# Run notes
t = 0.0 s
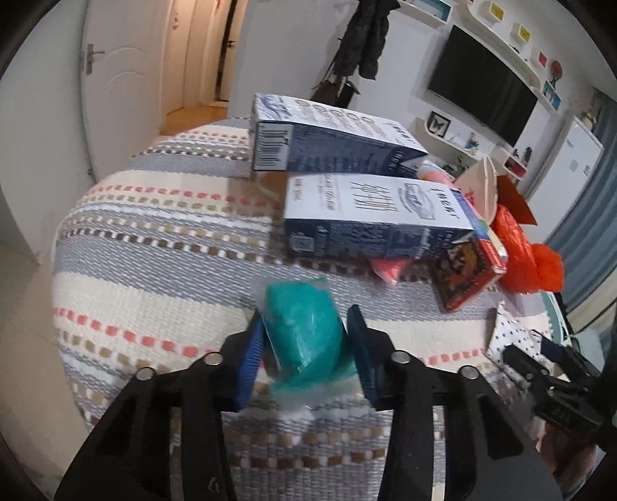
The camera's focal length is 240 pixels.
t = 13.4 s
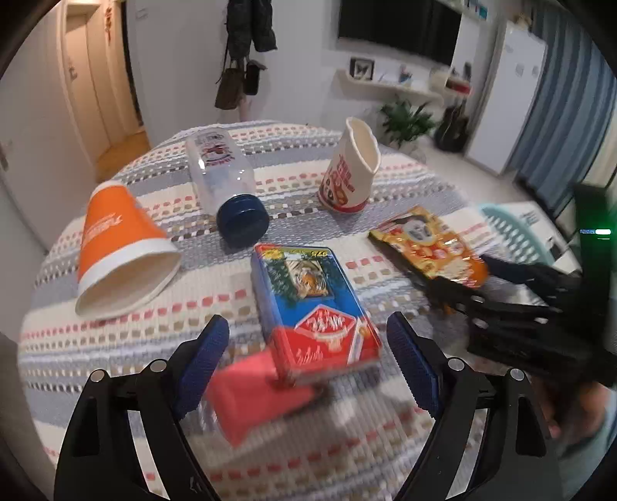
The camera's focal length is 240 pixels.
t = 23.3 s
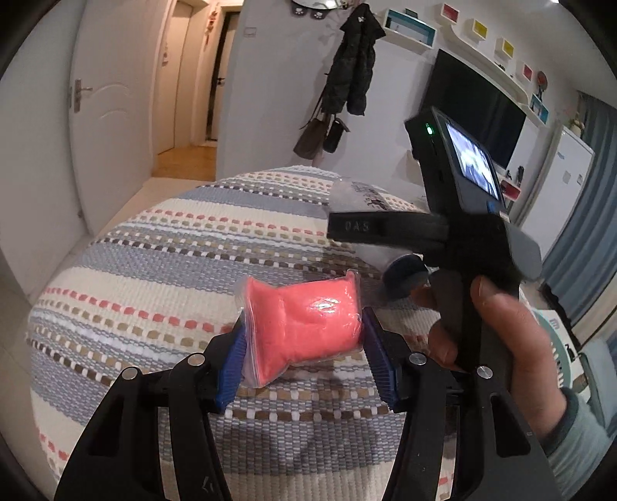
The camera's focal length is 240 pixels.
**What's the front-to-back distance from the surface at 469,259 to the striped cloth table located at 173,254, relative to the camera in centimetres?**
9.8

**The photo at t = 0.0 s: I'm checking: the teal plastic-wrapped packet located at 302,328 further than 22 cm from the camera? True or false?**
False

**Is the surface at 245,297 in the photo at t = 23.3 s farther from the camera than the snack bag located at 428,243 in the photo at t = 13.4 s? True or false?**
False

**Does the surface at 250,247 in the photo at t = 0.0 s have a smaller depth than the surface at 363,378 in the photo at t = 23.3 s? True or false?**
False

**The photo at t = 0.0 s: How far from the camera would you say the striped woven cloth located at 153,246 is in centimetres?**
14.9

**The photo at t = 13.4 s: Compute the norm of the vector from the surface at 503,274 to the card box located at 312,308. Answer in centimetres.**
17.8

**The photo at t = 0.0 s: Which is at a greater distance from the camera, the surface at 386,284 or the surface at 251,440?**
surface at 386,284

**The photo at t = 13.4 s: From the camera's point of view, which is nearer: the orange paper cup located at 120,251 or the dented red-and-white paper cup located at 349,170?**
orange paper cup

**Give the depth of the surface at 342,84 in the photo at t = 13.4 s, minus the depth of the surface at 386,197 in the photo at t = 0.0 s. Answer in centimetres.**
125.0

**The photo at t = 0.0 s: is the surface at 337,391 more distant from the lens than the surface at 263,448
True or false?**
True

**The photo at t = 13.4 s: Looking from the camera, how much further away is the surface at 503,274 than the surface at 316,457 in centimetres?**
5.7

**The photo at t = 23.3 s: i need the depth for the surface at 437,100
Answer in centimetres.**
125.0

